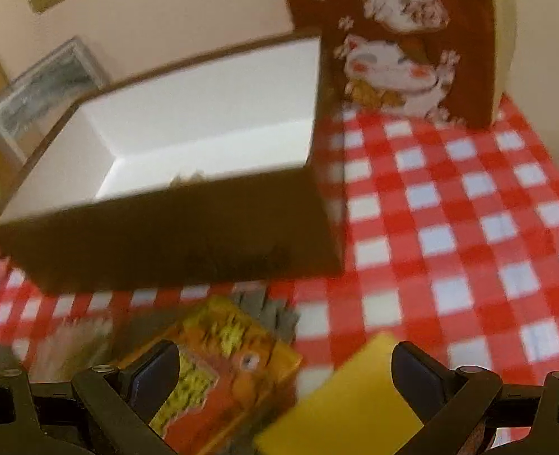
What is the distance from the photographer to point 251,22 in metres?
0.616

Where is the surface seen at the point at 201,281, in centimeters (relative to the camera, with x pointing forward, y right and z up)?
(36.2, -6.8, -4.7)

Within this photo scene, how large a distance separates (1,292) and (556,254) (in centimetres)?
61.7

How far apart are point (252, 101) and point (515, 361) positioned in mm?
400

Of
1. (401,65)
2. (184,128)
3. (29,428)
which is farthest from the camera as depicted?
(184,128)

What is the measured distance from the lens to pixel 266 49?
44.1cm

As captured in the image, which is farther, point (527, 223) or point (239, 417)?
point (527, 223)

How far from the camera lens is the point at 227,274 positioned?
0.350 meters

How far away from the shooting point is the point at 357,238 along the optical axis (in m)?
0.359

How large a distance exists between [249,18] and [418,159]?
1.262ft

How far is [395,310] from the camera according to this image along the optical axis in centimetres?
30.2

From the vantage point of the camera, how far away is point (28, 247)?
356 millimetres

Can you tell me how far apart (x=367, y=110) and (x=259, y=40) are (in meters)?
0.150

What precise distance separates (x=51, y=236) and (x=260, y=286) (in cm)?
19.3

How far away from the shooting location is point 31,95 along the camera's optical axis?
0.569 metres

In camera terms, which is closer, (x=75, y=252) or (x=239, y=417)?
(x=239, y=417)

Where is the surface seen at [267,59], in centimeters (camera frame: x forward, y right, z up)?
(45.0, -1.4, 19.1)

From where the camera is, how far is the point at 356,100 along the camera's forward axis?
47.0 centimetres

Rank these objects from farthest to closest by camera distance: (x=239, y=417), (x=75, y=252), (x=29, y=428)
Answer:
(x=75, y=252)
(x=239, y=417)
(x=29, y=428)

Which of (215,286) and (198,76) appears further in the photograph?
(198,76)

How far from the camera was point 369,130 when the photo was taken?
457 millimetres

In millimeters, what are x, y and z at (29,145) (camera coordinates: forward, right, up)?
(579, -401, 135)

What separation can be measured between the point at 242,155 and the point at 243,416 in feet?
1.038
